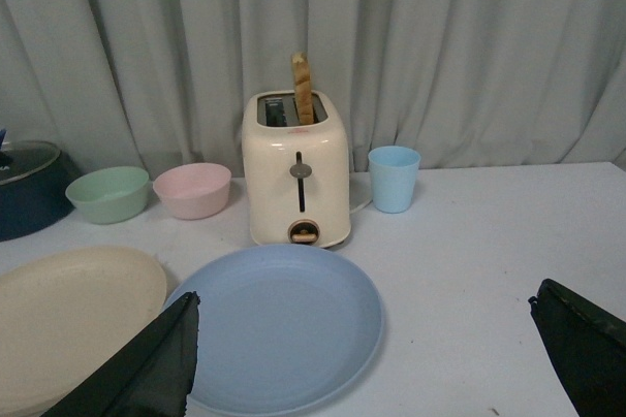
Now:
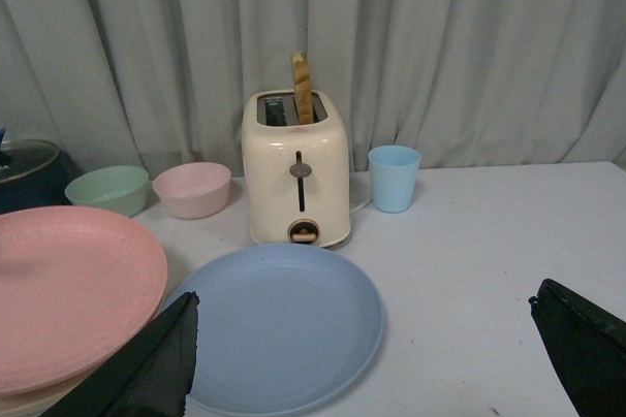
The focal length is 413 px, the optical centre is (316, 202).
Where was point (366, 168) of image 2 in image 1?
[366, 169]
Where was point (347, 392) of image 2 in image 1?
[347, 392]
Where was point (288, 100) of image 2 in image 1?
[288, 101]
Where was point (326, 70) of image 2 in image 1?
[327, 71]
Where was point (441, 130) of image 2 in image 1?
[441, 131]
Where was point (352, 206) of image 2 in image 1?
[352, 207]
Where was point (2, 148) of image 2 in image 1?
[3, 148]
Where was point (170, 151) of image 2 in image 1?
[171, 151]
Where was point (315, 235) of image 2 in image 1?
[315, 236]
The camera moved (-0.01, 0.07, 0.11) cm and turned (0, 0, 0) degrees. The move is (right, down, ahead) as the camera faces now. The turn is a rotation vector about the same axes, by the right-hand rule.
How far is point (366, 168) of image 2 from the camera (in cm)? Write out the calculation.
In image 1: (366, 169)
Lens distortion: small
Without the rotation = (366, 169) rotated by (0, 0, 0) degrees = (366, 169)
Disparity in y = 169 - 168 = 1 px, too small to triangulate
Estimated depth ≈ 73.8 cm
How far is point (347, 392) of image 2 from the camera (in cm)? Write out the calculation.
In image 1: (347, 392)
Lens distortion: small
Without the rotation = (347, 392) rotated by (0, 0, 0) degrees = (347, 392)
Disparity in x = 347 - 347 = 0 px, too small to triangulate
Estimated depth ≈ 36.4 cm
